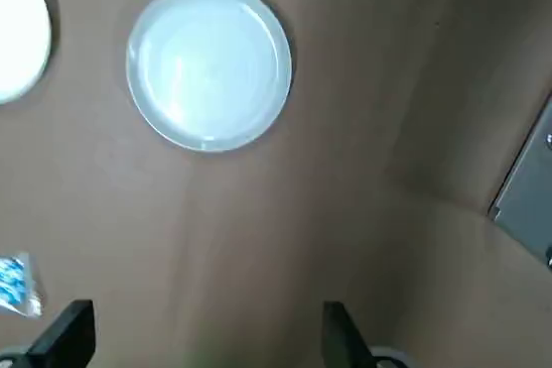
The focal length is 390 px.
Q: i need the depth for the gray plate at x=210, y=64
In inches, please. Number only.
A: 17.7
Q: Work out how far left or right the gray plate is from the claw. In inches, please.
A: left: 0.9
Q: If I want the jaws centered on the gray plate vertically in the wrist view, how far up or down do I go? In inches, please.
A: up: 5.7
